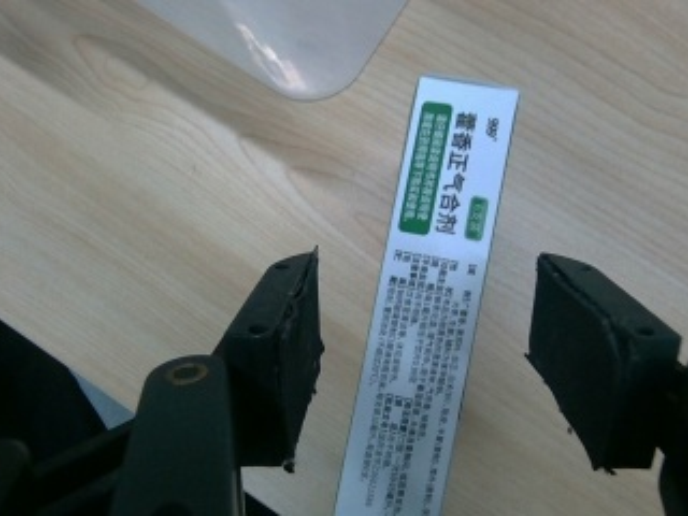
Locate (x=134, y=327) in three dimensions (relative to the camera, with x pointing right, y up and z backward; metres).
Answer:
(-0.097, -0.033, -0.228)

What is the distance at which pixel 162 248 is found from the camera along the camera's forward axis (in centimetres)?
22.8

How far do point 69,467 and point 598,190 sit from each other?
8.59 inches

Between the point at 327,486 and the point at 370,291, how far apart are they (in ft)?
0.30

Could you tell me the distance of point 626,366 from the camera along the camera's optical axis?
0.07 m

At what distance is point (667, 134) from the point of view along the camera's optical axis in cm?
20.4

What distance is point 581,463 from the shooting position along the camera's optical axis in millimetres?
200

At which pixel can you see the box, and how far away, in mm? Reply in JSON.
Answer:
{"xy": [448, 291], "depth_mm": 121}

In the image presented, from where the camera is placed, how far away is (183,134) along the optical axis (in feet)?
0.76

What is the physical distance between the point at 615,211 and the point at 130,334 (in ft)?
0.77

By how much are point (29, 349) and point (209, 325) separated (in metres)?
0.15

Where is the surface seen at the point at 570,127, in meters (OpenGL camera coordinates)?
(0.107, 0.061, -0.210)

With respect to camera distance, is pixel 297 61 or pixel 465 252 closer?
pixel 465 252

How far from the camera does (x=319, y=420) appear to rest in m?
0.21

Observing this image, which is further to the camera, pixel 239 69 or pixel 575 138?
pixel 239 69

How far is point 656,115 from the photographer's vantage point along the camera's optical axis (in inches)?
8.09

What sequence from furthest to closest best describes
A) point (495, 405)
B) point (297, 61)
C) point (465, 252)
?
point (297, 61)
point (495, 405)
point (465, 252)

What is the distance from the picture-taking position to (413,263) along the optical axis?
12.3 cm
